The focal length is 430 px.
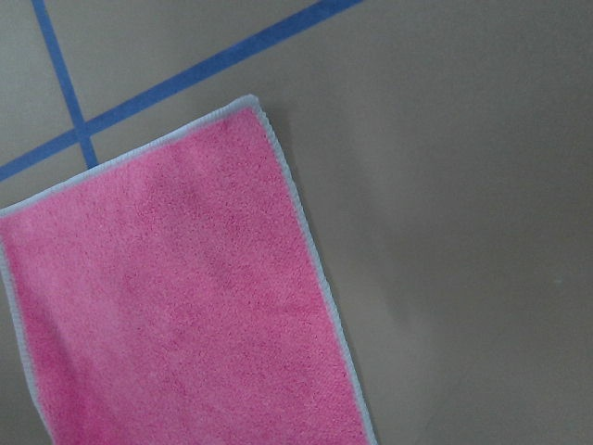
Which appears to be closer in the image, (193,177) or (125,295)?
(193,177)

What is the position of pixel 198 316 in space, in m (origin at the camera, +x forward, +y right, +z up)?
(0.265, -0.061, -0.059)

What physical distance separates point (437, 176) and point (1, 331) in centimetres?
34.2

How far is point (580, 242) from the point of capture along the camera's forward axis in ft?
0.632

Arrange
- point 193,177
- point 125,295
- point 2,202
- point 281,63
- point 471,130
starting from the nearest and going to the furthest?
point 471,130
point 281,63
point 193,177
point 125,295
point 2,202

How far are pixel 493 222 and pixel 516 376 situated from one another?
7.7cm

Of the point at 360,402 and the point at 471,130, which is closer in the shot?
the point at 471,130

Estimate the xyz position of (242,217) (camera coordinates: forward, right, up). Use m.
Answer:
(0.247, -0.031, 0.002)

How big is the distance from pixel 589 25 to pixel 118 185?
0.871ft

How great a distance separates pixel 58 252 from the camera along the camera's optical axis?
300mm

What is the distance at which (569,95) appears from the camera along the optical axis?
187 millimetres

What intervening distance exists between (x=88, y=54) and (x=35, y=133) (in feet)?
0.231

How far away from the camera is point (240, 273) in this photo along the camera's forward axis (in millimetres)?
252

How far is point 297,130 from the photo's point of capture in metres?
0.231

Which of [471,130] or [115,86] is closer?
[471,130]

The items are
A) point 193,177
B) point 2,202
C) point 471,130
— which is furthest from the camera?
point 2,202

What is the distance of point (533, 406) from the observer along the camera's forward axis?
207mm

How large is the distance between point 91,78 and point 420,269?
0.767 ft

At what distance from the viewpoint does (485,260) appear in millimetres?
207

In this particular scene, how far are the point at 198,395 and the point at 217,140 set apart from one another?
0.160 metres

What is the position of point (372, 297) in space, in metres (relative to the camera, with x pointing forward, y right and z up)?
(0.229, 0.041, -0.041)

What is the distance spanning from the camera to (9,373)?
0.334 meters

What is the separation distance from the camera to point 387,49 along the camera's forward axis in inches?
8.30
